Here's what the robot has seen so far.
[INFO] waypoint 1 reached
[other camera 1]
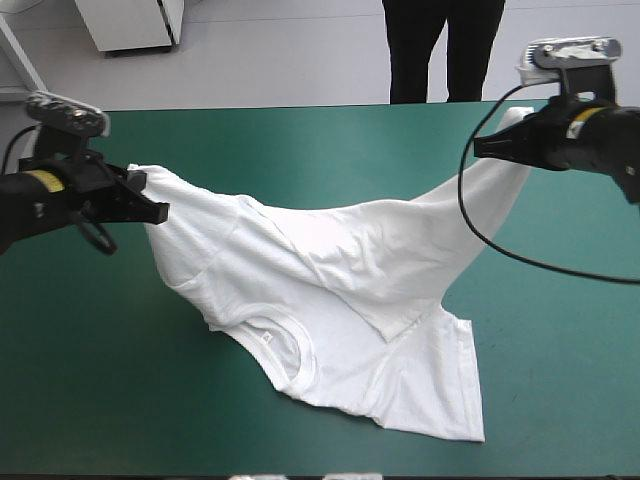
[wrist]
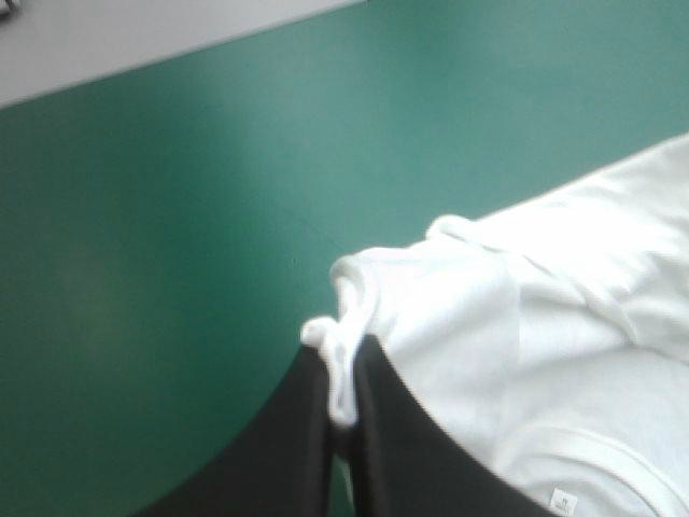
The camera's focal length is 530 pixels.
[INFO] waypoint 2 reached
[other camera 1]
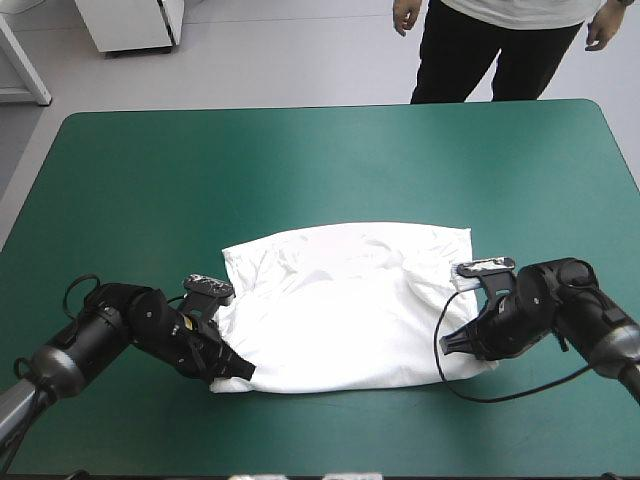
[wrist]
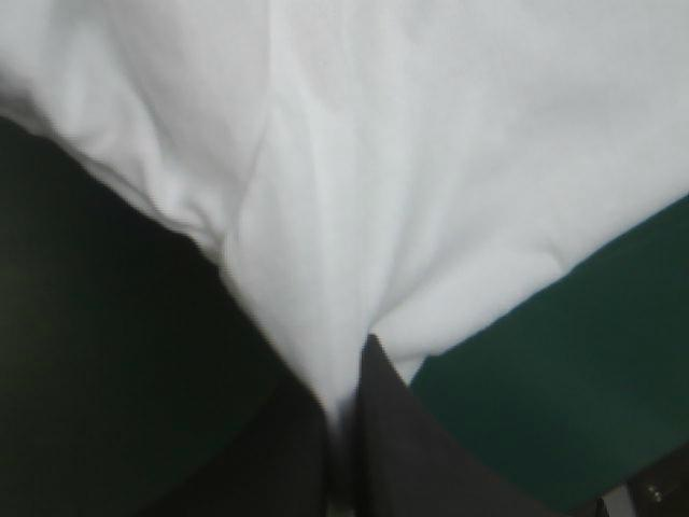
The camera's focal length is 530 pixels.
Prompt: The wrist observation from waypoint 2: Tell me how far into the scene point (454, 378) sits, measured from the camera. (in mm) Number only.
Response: 182

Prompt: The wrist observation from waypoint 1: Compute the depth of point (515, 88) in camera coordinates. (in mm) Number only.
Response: 546

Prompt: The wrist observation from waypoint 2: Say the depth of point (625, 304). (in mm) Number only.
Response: 192

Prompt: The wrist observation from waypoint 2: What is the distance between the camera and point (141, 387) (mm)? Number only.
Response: 155

